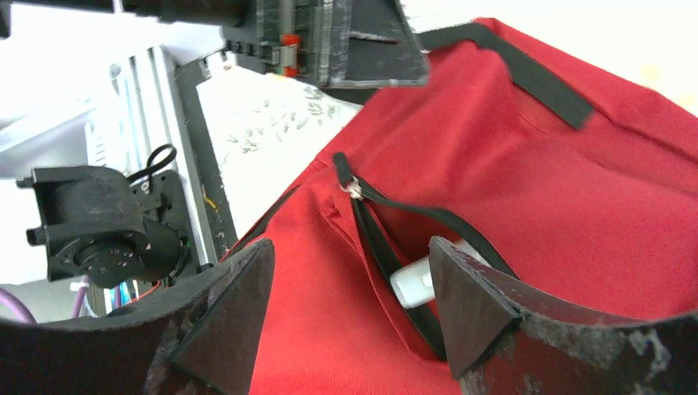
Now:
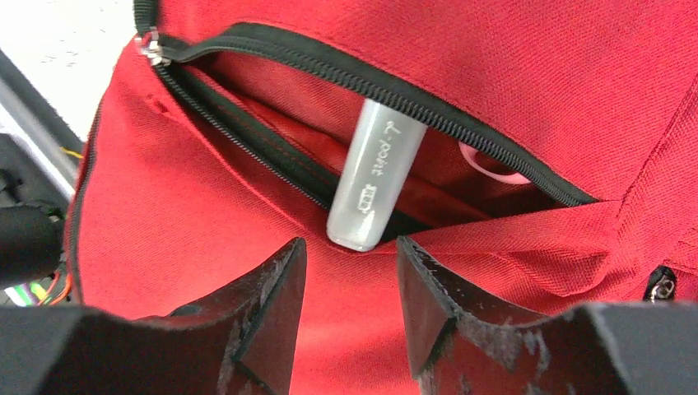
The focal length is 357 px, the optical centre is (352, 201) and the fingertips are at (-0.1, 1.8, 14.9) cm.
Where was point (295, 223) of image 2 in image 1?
[392, 325]
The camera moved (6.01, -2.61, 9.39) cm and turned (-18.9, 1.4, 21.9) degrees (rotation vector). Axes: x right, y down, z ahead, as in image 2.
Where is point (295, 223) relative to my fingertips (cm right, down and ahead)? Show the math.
In image 1: (392, 325)
Lens distortion: small
Corrected for the turn = (392, 325) rotated by (18.9, -1.4, -21.9) degrees = (401, 184)
Disparity in x = 401 - 295 = 106 px
Pixels from centre = 401 - 352 = 49 px
Depth = (focal length * move right - pixels from centre * move ahead) / disparity = (357 * 6.01 - 49 * 9.39) / 106 = (2145.57 - 460.11) / 106 = 1685.46 / 106 = 15.9 cm
Right of the camera = (x - centre x) * depth / focal length = (295 - 352) * 15.9 / 357 = -2.5 cm
Down from the camera = (y - centre y) * depth / focal length = (223 - 201) * 15.9 / 357 = 1.0 cm
Offset = (right, down, depth) - fingertips = (-2.5, 1.0, 15.9) - (-0.1, 1.8, 14.9) = (-2.4, -0.8, 1.0) cm
Between the fingers? maybe
